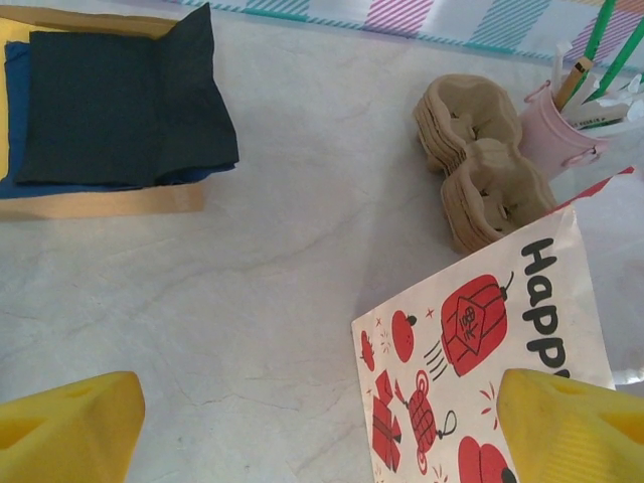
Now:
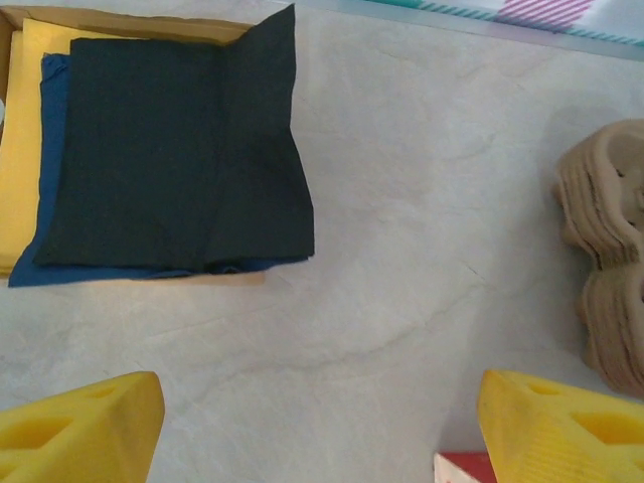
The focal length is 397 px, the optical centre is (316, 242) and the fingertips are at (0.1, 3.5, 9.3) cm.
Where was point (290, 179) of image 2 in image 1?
[216, 114]
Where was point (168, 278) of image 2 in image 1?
[126, 190]
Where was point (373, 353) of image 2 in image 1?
[296, 255]
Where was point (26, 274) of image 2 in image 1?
[8, 190]
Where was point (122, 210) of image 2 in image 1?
[83, 148]
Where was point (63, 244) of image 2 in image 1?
[37, 170]
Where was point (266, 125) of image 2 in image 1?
[194, 82]
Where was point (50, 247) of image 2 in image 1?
[26, 170]
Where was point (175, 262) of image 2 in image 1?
[131, 180]
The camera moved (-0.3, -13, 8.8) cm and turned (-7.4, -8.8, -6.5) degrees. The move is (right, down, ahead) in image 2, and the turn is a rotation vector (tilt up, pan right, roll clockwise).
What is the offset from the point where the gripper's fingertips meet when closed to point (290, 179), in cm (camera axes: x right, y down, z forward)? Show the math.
Match in image 1: (216, 114)
Lens distortion: small
Corrected for the turn = (216, 114) rotated by (7.4, 8.8, 6.5) degrees = (294, 51)
Shift in y = 51 − 179 = -128 px
Pixels from centre = 51 − 242 = -191 px
Depth = (focal length × move down − pixels from centre × move ahead) / shift = (397 × (-13) − (-191) × 8.8) / (-128) = (-5161 − (-1680.8)) / (-128) = -3480.2 / (-128) = 27.2 cm
Right of the camera = (x − centre x) × depth / focal length = (290 − 316) × 27.2 / 397 = -1.8 cm
Down from the camera = (y − centre y) × depth / focal length = (179 − 242) × 27.2 / 397 = -4.3 cm
From the fingertips = (right, down, depth) − fingertips = (-1.8, -4.3, 27.2) − (0.1, 3.5, 9.3) = (-1.9, -7.8, 17.9) cm
Is that point where the fingertips would close? no
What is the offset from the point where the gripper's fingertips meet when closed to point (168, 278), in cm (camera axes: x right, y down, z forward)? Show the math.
Match in image 1: (126, 190)
Lens distortion: small
Corrected for the turn = (126, 190) rotated by (7.4, 8.8, 6.5) degrees = (202, 124)
Shift in y = 124 − 278 = -154 px
Pixels from centre = 124 − 242 = -118 px
Depth = (focal length × move down − pixels from centre × move ahead) / shift = (397 × (-13) − (-118) × 8.8) / (-154) = (-5161 − (-1038.4)) / (-154) = -4122.6 / (-154) = 26.8 cm
Right of the camera = (x − centre x) × depth / focal length = (168 − 316) × 26.8 / 397 = -10.0 cm
Down from the camera = (y − centre y) × depth / focal length = (278 − 242) × 26.8 / 397 = 2.4 cm
From the fingertips = (right, down, depth) − fingertips = (-10.0, 2.4, 26.8) − (0.1, 3.5, 9.3) = (-10.1, -1.1, 17.5) cm
Is that point where the fingertips would close? no
